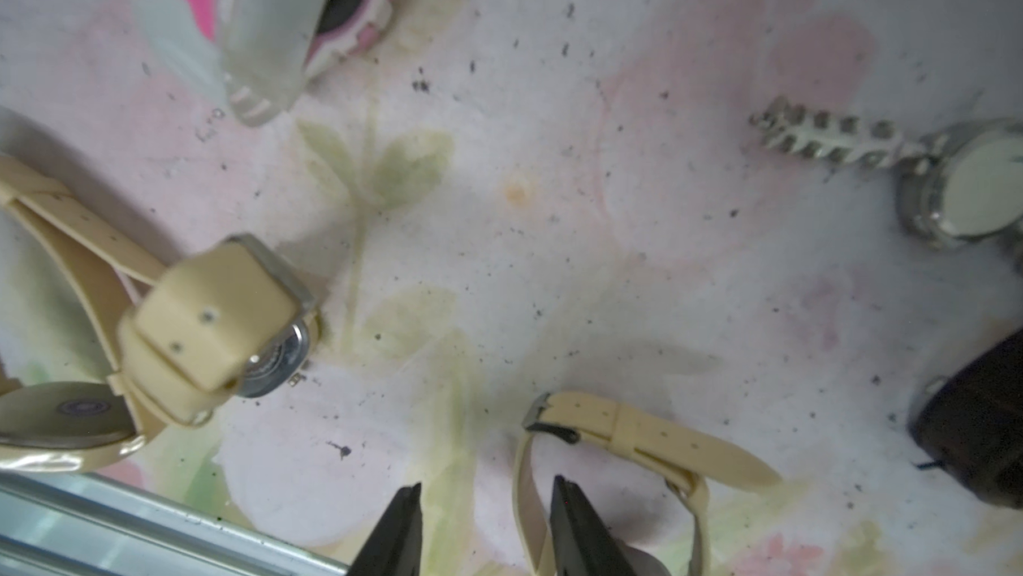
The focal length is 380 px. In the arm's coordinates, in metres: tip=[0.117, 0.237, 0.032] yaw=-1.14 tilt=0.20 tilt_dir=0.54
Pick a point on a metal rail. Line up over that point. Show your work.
Metal rail: at (121, 533)
Where the gripper would land: (486, 443)
Gap right in the picture ≈ -0.130 m
Gap up in the picture ≈ -0.041 m
Picture right, in the arm's axes = (cos(yaw), sin(yaw)) = (cos(-1.14), sin(-1.14)) = (0.418, -0.909)
Picture up, in the arm's axes = (-sin(yaw), cos(yaw)) = (0.909, 0.418)
Move = gap right × picture right + gap up × picture up = -0.130 × (0.418, -0.909) + (-0.041) × (0.909, 0.418) = (-0.092, 0.101) m
Target = tip + move = (0.117, 0.237) + (-0.092, 0.101) = (0.025, 0.338) m
Length of the move = √((-0.092)² + 0.101²) = 0.137 m
Lined up before the move (within 0.02 m)? 0.137 ≥ 0.02, so no
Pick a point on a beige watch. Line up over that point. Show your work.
Beige watch: at (639, 434)
Where the gripper would land: (486, 443)
Gap right in the picture ≈ 0.037 m
Gap up in the picture ≈ 0.018 m
Picture right, in the arm's axes = (cos(yaw), sin(yaw)) = (cos(-1.14), sin(-1.14)) = (0.418, -0.909)
Picture up, in the arm's axes = (-sin(yaw), cos(yaw)) = (0.909, 0.418)
Move = gap right × picture right + gap up × picture up = 0.037 × (0.418, -0.909) + 0.018 × (0.909, 0.418) = (0.032, -0.026) m
Target = tip + move = (0.117, 0.237) + (0.032, -0.026) = (0.149, 0.211) m
Length of the move = √(0.032² + (-0.026)²) = 0.041 m
Lined up before the move (within 0.02 m)? 0.041 ≥ 0.02, so no
